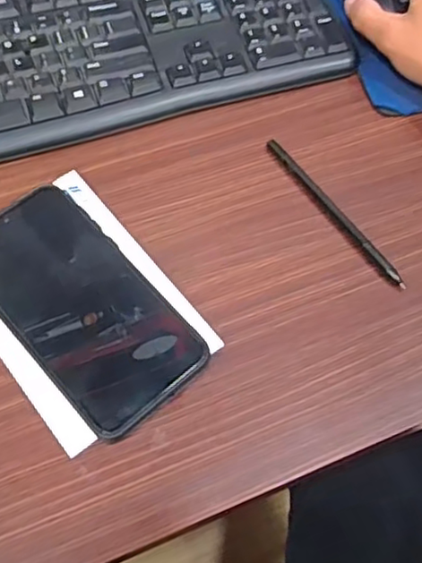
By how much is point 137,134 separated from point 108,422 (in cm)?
21.2

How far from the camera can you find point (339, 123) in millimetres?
454

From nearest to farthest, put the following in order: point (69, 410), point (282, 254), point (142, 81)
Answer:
1. point (69, 410)
2. point (282, 254)
3. point (142, 81)

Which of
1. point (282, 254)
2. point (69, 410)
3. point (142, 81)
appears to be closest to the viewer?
point (69, 410)

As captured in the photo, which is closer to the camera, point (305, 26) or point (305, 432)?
point (305, 432)

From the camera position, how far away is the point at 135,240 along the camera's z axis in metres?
0.401

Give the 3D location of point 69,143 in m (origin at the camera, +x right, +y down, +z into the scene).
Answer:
(-0.099, -0.096, 0.435)

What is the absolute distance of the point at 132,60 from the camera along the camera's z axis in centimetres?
45.4

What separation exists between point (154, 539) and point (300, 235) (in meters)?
0.208

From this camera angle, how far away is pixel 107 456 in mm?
338

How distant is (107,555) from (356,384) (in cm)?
16.8

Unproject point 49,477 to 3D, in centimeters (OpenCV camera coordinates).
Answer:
(-8.7, 10.6, 33.5)

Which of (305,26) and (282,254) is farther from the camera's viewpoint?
(305,26)

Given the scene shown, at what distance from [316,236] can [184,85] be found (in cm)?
14.9

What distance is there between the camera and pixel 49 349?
35.2cm

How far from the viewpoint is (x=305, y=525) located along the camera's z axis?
622 mm

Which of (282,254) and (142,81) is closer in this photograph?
(282,254)

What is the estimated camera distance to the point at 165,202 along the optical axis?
0.419 m

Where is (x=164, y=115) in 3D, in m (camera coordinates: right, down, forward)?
(-0.034, -0.121, 0.452)

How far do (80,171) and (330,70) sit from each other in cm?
20.1

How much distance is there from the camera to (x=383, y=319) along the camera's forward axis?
1.250 feet

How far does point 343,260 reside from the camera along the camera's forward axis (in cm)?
39.9

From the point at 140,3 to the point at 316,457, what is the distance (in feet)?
1.191
